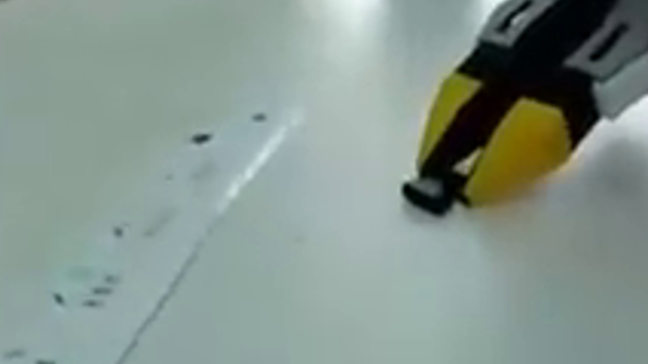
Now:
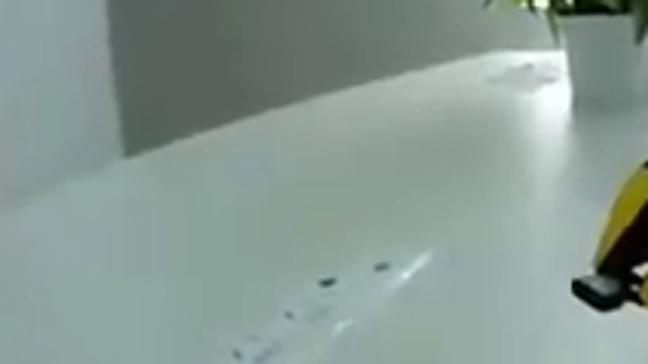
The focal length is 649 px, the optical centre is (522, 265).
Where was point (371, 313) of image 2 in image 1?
[258, 178]
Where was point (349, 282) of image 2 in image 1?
[220, 146]
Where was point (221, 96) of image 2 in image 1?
out of view
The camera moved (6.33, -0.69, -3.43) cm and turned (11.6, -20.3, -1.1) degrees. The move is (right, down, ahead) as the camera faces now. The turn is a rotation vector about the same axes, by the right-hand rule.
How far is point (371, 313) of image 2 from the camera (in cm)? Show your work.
In image 1: (258, 178)
Lens distortion: too large to triangulate
Depth by eye ≈ 33.3 cm
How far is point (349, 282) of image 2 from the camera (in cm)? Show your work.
In image 1: (220, 146)
Lens distortion: too large to triangulate
Depth by eye ≈ 36.8 cm
